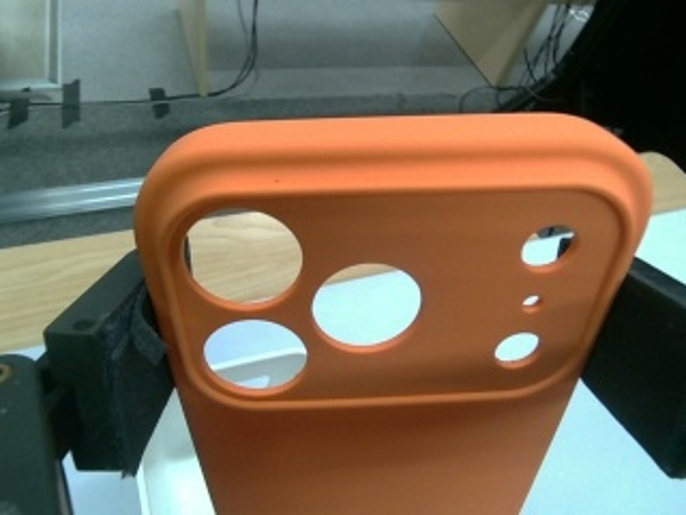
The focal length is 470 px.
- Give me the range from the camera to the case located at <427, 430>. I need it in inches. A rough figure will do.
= 4
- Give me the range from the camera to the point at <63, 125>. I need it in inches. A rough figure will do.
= 54
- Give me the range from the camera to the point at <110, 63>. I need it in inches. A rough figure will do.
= 63
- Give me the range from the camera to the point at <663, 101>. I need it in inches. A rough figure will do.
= 51
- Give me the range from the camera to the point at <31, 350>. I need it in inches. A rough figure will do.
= 12
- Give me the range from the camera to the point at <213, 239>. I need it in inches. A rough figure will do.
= 16
